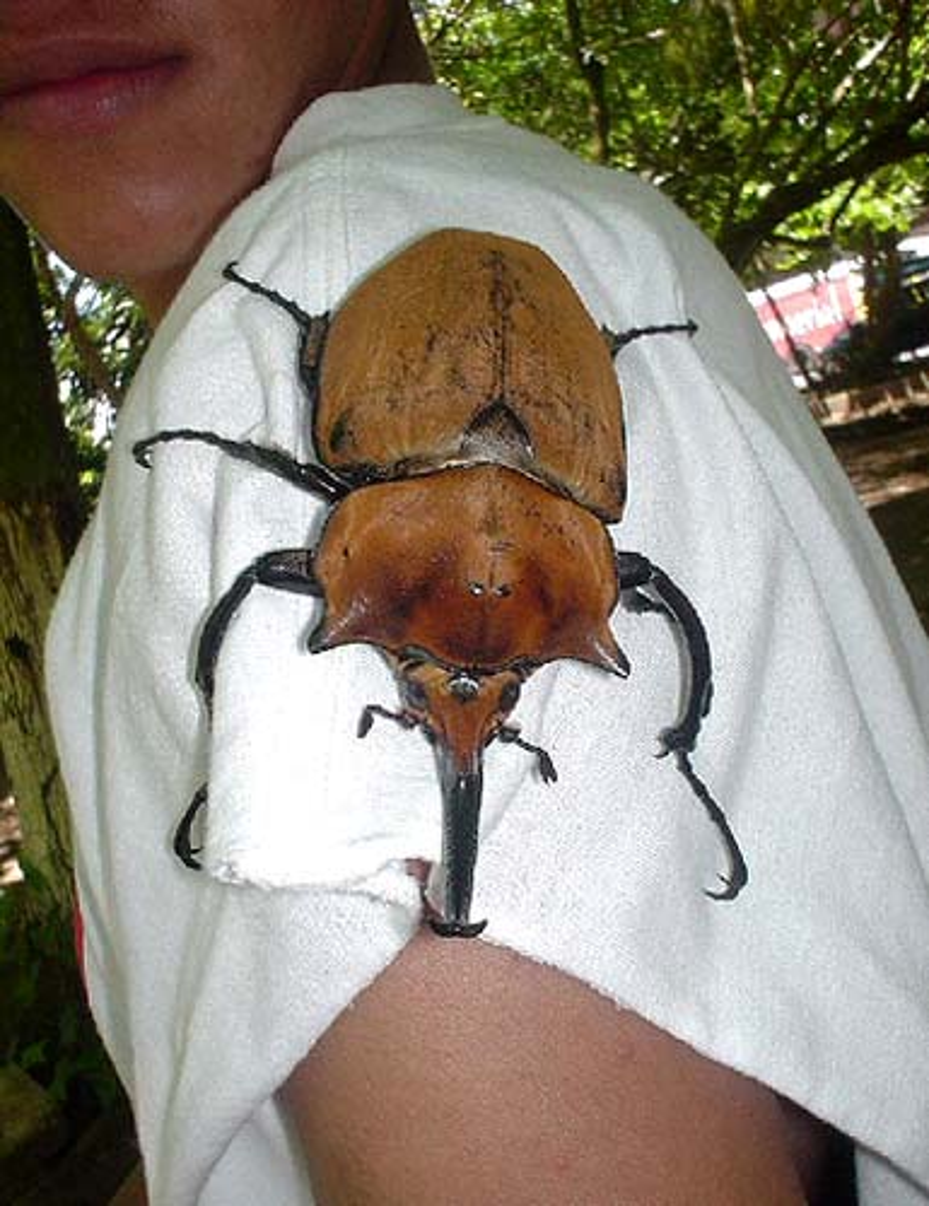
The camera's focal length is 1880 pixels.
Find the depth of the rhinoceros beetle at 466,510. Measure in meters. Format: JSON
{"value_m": 0.292}
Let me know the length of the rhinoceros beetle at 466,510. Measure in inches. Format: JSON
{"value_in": 4.0}
